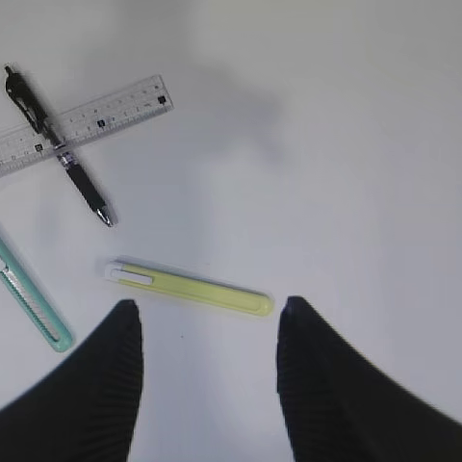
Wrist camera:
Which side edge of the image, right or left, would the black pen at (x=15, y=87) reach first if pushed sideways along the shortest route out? Left
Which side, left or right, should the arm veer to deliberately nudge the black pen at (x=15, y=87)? Left
